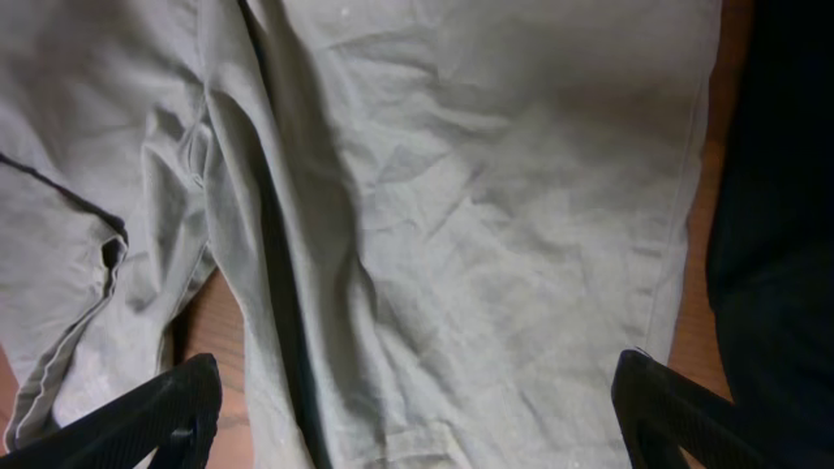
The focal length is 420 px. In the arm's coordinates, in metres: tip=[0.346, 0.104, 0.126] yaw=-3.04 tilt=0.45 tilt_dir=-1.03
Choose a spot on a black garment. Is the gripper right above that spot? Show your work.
Black garment: at (772, 241)
Spot straight below the gripper: (465, 291)
Offset right in the picture ≈ 0.142 m
Offset up in the picture ≈ 0.029 m
Picture right, in the arm's axes = (cos(yaw), sin(yaw)) = (cos(-3.04), sin(-3.04)) = (-0.995, -0.101)
Picture up, in the arm's axes = (-sin(yaw), cos(yaw)) = (0.101, -0.995)
Move = offset right × picture right + offset up × picture up = 0.142 × (-0.995, -0.101) + 0.029 × (0.101, -0.995) = (-0.138, -0.043) m
Goal = tip + move = (0.346, 0.104) + (-0.138, -0.043) = (0.208, 0.061) m
Distance to move = √((-0.138)² + (-0.043)²) = 0.145 m
Lined up (within 0.02 m)? 0.145 ≥ 0.02, so no
